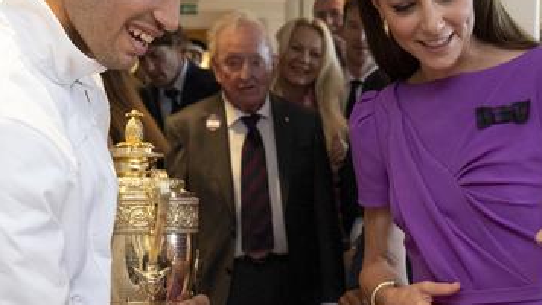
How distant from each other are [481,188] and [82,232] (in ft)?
2.28

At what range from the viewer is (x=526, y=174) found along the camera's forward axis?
5.27 ft

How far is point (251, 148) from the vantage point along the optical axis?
132 inches

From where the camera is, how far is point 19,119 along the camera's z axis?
1133mm

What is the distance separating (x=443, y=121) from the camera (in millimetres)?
1689

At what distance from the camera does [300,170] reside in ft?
11.1

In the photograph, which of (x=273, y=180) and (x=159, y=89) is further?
(x=159, y=89)

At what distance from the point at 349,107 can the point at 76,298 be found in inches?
110

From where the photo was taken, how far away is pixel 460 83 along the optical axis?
5.54ft

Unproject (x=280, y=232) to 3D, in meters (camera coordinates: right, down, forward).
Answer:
(0.04, 0.28, 3.34)

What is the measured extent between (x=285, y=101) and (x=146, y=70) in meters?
1.09

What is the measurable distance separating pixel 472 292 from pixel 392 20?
1.60ft

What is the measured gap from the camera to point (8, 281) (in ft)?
3.66

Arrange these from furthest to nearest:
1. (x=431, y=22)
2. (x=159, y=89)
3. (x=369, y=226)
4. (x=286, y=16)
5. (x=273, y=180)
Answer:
(x=286, y=16) > (x=159, y=89) > (x=273, y=180) > (x=369, y=226) > (x=431, y=22)

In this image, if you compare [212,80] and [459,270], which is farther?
[212,80]

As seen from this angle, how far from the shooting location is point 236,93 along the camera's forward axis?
3368 mm

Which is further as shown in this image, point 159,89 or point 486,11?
point 159,89

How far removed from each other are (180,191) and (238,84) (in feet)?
5.58

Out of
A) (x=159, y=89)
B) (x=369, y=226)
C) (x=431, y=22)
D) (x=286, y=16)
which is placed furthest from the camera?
(x=286, y=16)

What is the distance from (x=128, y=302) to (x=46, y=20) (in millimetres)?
563

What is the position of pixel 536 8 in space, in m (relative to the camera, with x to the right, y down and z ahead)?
(0.61, -0.33, 2.15)

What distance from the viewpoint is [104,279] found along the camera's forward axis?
4.44ft

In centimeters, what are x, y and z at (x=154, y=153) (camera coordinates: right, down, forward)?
(-21, 0, 171)
